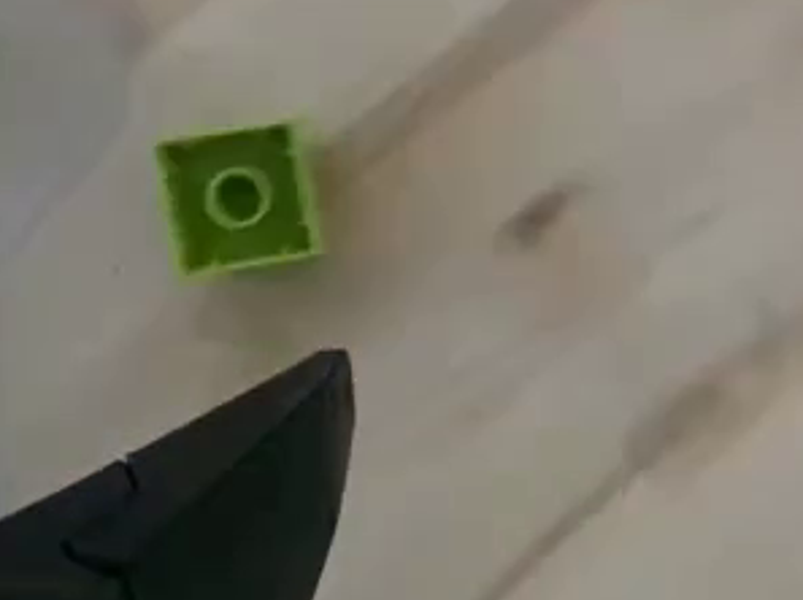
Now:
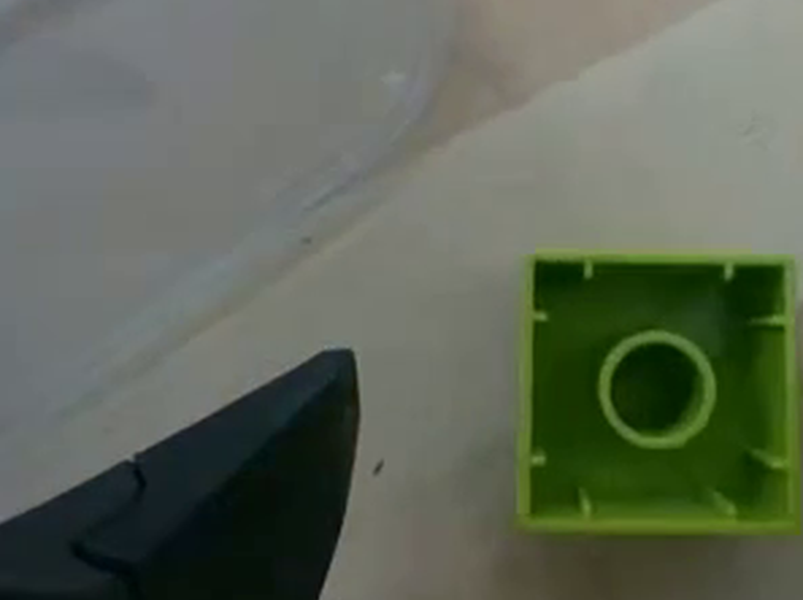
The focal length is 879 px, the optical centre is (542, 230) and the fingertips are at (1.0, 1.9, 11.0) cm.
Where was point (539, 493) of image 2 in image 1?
[189, 261]
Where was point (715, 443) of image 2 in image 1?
[278, 220]
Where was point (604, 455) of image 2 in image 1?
[219, 235]
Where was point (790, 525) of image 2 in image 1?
[321, 252]
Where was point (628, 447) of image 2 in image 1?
[226, 229]
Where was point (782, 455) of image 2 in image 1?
[302, 219]
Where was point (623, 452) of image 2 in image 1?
[228, 232]
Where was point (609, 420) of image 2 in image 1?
[215, 218]
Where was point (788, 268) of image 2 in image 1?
[290, 126]
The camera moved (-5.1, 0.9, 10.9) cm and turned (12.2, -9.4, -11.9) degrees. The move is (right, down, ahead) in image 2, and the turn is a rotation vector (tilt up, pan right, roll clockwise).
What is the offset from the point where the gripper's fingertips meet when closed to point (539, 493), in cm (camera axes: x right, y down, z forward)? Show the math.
Match in image 1: (189, 261)
Lens distortion: small
With the camera's turn undone = (189, 261) rotated by (-12.2, 9.4, 11.9) degrees = (323, 387)
Parallax in x = 323 − 539 = -216 px
Pixels from centre = 323 − 542 = -219 px
Depth = (focal length × move right − pixels from centre × move ahead) ÷ parallax = (879 × (-5.1) − (-219) × 10.9) ÷ (-216) = (-4482.9 − (-2387.1)) ÷ (-216) = -2095.8 ÷ (-216) = 9.7 cm
Right of the camera = (x − centre x) × depth ÷ focal length = (539 − 542) × 9.7 ÷ 879 = 0.0 cm
Down from the camera = (y − centre y) × depth ÷ focal length = (493 − 230) × 9.7 ÷ 879 = 2.9 cm
From the fingertips = (right, down, depth) − fingertips = (0.0, 2.9, 9.7) − (1.0, 1.9, 11.0) = (-1.0, 1.0, -1.3) cm
If I closed now, would that point be between the fingertips? yes
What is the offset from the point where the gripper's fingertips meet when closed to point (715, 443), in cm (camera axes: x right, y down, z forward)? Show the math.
Match in image 1: (278, 220)
Lens distortion: small
With the camera's turn undone = (278, 220) rotated by (-12.2, 9.4, 11.9) degrees = (414, 367)
Parallax in x = 414 − 715 = -301 px
Pixels from centre = 414 − 542 = -128 px
Depth = (focal length × move right − pixels from centre × move ahead) ÷ parallax = (879 × (-5.1) − (-128) × 10.9) ÷ (-301) = (-4482.9 − (-1395.2)) ÷ (-301) = -3087.7 ÷ (-301) = 10.3 cm
Right of the camera = (x − centre x) × depth ÷ focal length = (715 − 542) × 10.3 ÷ 879 = 2.0 cm
Down from the camera = (y − centre y) × depth ÷ focal length = (443 − 230) × 10.3 ÷ 879 = 2.5 cm
From the fingertips = (right, down, depth) − fingertips = (2.0, 2.5, 10.3) − (1.0, 1.9, 11.0) = (1.0, 0.6, -0.7) cm
If I closed now, would that point be between the fingertips? yes
